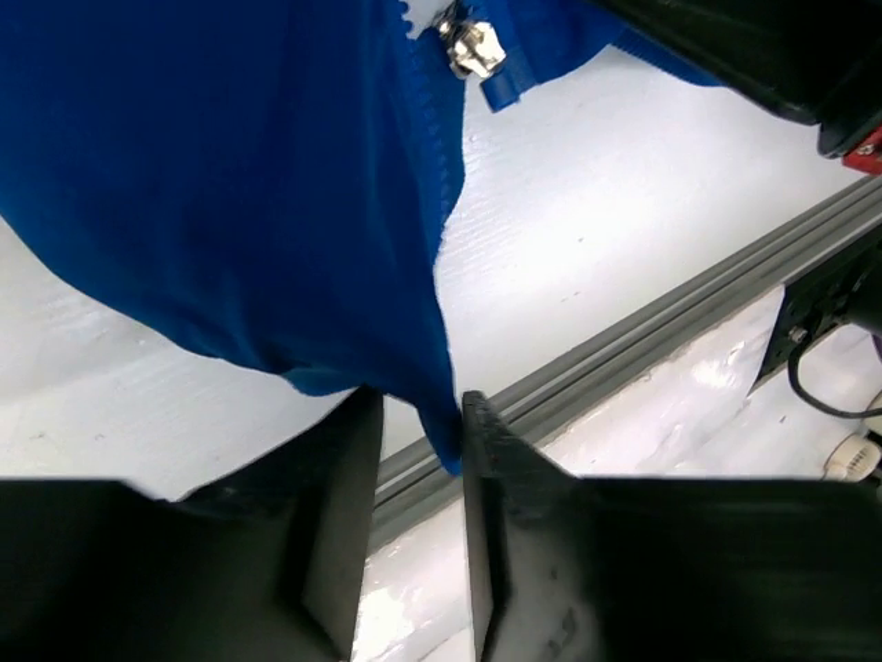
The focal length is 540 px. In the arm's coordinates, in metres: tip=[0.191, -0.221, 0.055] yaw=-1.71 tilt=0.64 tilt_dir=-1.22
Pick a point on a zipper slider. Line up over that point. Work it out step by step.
Zipper slider: at (476, 51)
Where the gripper would land: (418, 396)
Gap right in the image: about 0.033 m
Gap up in the image: about 0.081 m
Image right, in the arm's axes = (cos(yaw), sin(yaw)) = (cos(-1.71), sin(-1.71)) = (-0.139, -0.990)
Image up, in the arm's axes = (-sin(yaw), cos(yaw)) = (0.990, -0.139)
Move = gap right * image right + gap up * image up = 0.033 * (-0.139, -0.990) + 0.081 * (0.990, -0.139) = (0.076, -0.044) m
Goal = tip + move = (0.191, -0.221) + (0.076, -0.044) = (0.267, -0.265) m
Length of the move = sqrt(0.076^2 + (-0.044)^2) = 0.088 m
Lined up to begin with (within 0.02 m)? 0.088 >= 0.02, so no
